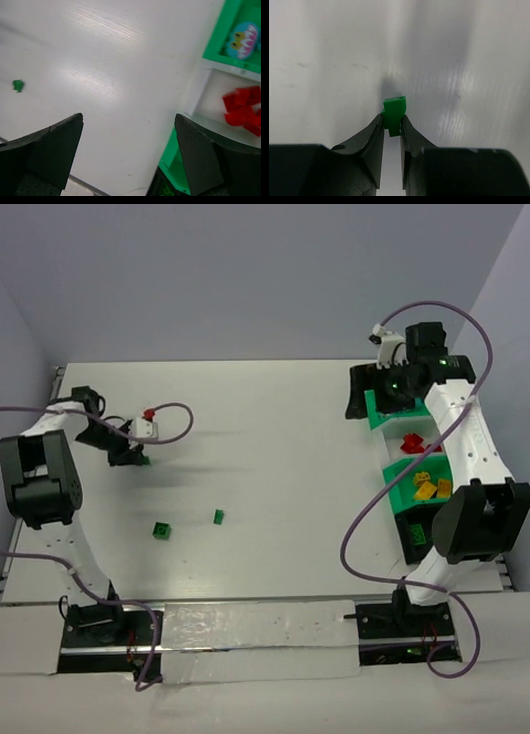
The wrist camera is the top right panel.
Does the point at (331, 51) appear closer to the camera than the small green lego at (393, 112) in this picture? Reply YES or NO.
NO.

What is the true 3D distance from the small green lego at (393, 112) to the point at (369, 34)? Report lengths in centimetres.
Just about 7.8 centimetres.

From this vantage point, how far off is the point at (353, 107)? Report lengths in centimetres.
Looks like 16.6 centimetres.

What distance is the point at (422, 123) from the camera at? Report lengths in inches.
Its depth is about 6.5 inches.

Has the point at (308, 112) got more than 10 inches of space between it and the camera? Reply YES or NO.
NO.

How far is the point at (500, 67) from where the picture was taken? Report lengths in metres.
Estimated at 0.150 metres.

